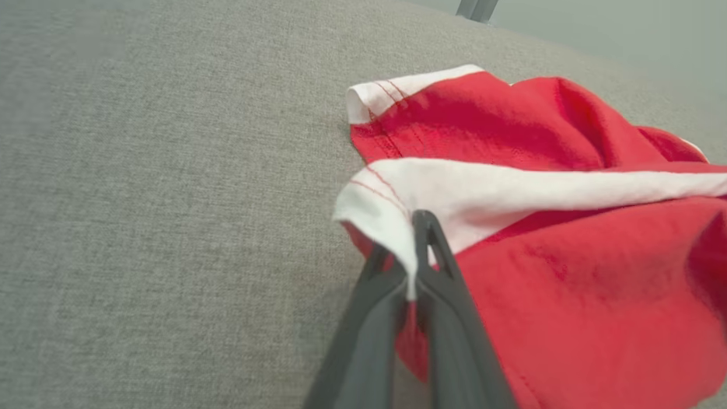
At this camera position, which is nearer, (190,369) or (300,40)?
(190,369)

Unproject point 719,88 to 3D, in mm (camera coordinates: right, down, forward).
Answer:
(833, -274, 791)

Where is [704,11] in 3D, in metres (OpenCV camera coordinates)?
(0.662, -0.378, 0.655)

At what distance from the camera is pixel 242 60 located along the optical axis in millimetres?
214

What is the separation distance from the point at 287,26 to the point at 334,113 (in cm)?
8.8

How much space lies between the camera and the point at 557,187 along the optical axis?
14.6 centimetres

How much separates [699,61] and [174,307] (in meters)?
1.058

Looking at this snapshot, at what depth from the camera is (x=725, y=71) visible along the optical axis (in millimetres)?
761

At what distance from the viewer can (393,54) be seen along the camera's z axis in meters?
0.253

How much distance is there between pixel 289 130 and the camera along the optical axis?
187mm

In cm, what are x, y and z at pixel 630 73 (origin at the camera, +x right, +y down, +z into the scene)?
(27.1, -13.4, 35.8)

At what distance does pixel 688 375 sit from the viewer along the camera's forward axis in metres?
0.134

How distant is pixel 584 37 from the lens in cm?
69.6

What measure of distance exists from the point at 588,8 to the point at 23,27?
78.7 centimetres

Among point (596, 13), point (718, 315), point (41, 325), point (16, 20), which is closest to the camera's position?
point (41, 325)

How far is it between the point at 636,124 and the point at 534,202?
0.203m

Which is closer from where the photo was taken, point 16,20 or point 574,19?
point 16,20

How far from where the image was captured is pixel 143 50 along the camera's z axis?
20.1cm

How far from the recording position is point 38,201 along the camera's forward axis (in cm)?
14.1

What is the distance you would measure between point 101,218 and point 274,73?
11.3cm

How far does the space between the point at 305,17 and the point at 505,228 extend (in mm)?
202

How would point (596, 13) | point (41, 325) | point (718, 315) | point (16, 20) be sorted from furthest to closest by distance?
point (596, 13), point (16, 20), point (718, 315), point (41, 325)

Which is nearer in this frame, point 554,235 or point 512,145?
point 554,235
